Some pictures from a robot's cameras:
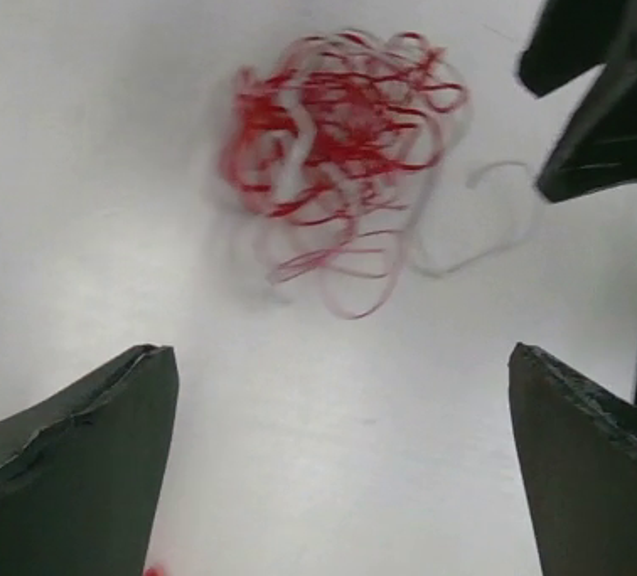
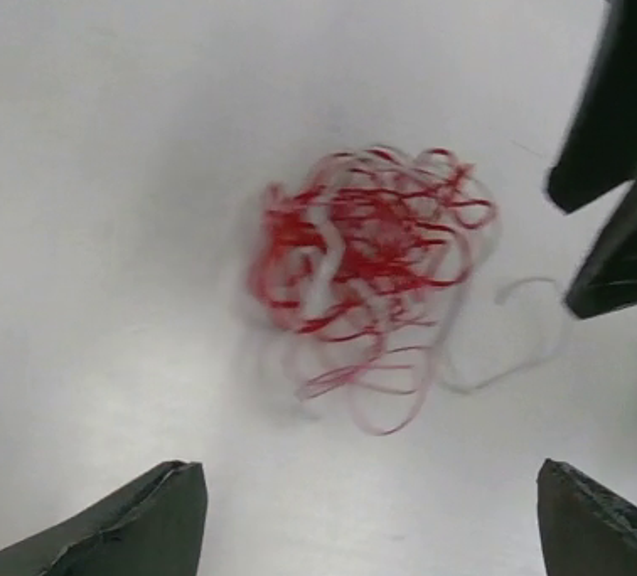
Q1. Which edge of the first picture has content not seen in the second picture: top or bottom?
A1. bottom

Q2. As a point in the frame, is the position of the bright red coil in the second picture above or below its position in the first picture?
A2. below

